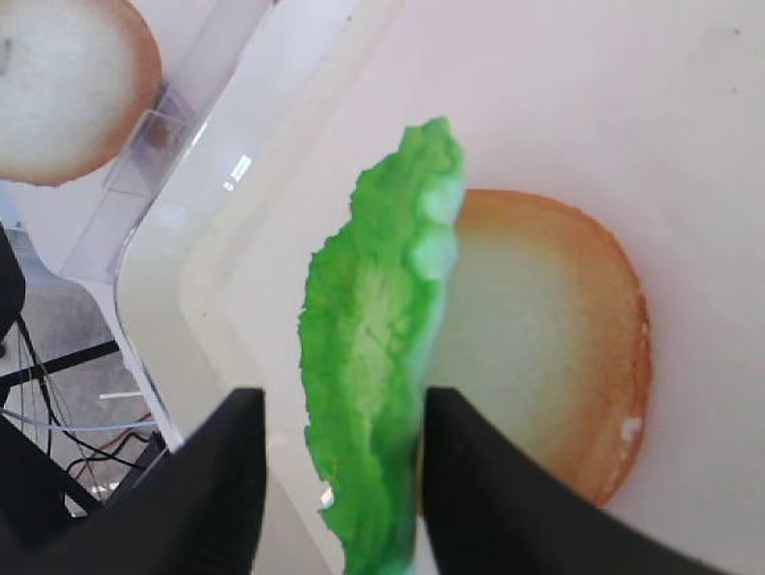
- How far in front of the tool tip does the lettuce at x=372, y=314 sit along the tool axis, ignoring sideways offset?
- 9 millimetres
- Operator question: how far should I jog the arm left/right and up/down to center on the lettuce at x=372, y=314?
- 6 millimetres to the right, then 20 millimetres up
